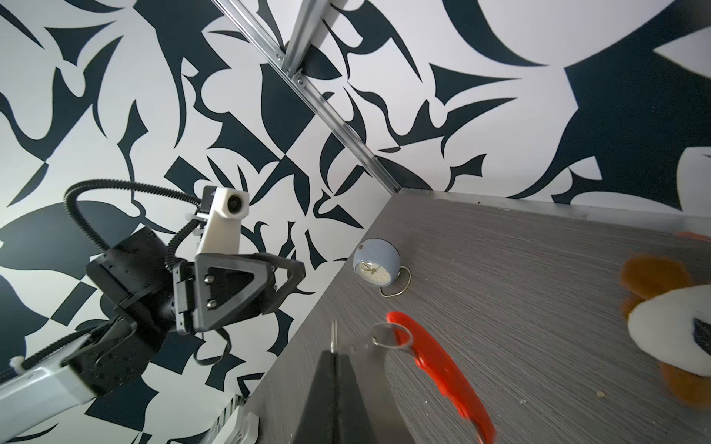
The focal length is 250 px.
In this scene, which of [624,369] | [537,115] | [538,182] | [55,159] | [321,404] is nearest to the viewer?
[321,404]

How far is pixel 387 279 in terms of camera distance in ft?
1.518

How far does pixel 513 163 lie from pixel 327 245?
494 mm

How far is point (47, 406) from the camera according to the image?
27.2 centimetres

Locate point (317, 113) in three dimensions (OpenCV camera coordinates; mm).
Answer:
(-59, -276, 655)

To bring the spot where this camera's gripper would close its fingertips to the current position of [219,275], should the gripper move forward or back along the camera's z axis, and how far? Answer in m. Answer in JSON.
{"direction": "forward", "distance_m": 0.145}

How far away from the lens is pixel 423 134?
474mm

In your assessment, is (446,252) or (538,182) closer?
(538,182)

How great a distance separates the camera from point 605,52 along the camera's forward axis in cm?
21.5

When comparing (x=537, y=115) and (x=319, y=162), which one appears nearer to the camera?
(x=537, y=115)

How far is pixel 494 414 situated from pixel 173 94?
29.82 inches

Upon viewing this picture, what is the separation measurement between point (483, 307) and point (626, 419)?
5.86 inches

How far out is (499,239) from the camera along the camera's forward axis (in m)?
0.384

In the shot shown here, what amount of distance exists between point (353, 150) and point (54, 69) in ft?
2.064

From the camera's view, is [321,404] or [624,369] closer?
[321,404]

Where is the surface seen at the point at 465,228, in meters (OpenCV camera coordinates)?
(0.225, 0.007, 0.446)

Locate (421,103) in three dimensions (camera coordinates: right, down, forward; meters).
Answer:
(0.135, -0.190, 0.414)

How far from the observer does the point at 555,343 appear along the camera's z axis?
10.40 inches

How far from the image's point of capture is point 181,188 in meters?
0.582

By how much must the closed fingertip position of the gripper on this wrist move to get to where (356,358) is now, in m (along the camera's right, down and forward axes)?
(0.008, 0.006, 0.017)

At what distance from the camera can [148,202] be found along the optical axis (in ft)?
1.853

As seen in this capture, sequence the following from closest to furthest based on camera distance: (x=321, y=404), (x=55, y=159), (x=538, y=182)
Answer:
(x=321, y=404) → (x=538, y=182) → (x=55, y=159)

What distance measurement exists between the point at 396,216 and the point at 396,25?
38.7 centimetres

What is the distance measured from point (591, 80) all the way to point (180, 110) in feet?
2.250

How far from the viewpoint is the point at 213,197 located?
27.0 cm

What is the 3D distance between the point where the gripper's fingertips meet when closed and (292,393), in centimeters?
53.5

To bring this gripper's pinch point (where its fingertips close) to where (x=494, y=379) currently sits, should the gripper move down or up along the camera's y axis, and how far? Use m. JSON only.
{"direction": "down", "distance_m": 0.117}
